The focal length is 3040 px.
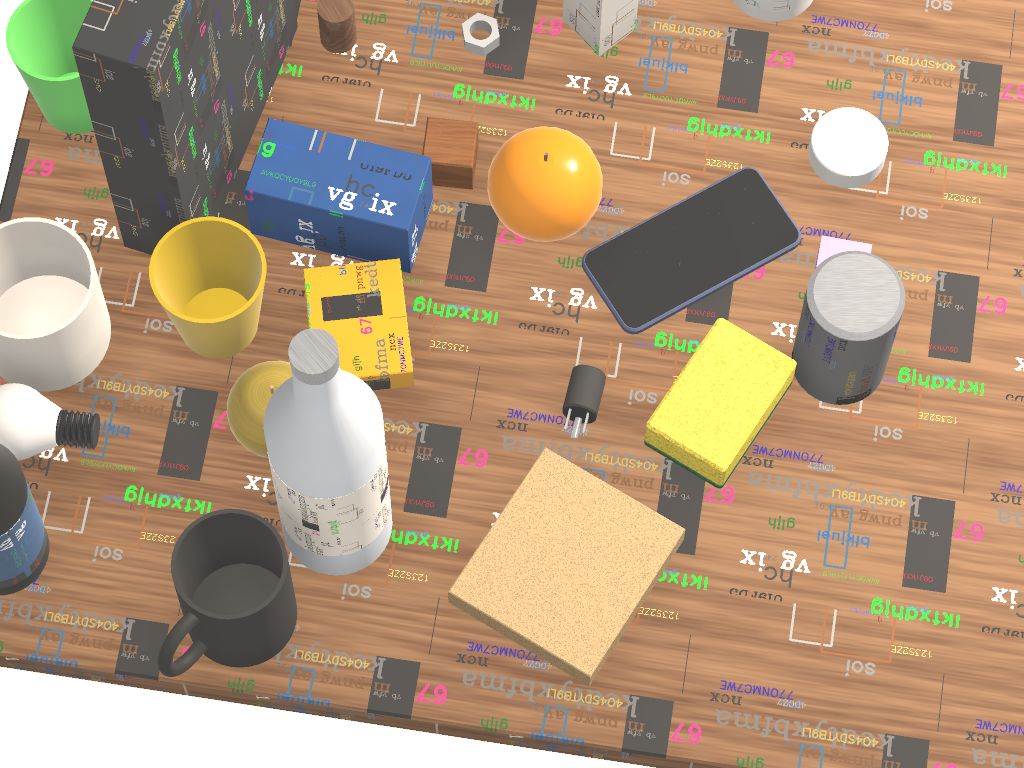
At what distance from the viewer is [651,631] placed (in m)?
2.069

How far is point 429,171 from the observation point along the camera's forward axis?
7.009 ft

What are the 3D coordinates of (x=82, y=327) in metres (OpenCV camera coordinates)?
(-0.293, -0.039, 2.075)

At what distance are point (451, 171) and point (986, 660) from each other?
51.0cm

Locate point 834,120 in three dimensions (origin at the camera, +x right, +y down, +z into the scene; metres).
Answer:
(0.233, -0.190, 2.196)

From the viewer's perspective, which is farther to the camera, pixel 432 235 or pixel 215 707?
pixel 215 707

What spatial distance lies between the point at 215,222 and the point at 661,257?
1.052ft

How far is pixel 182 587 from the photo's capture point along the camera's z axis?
2.021 m

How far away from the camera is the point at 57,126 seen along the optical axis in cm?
220.6

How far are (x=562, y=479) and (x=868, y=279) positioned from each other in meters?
0.250

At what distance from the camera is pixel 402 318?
2128mm

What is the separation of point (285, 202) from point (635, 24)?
0.310 metres

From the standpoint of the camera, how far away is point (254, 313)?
2093mm

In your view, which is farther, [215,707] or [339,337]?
[215,707]

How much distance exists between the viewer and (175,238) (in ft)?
6.858

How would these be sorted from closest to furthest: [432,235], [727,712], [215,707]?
[727,712] < [432,235] < [215,707]

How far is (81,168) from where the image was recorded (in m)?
2.202
